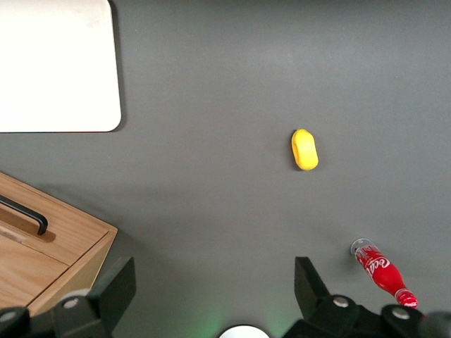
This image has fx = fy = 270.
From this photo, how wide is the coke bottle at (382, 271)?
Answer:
approx. 2.0 inches
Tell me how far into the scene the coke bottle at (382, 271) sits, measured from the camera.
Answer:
approx. 20.3 inches
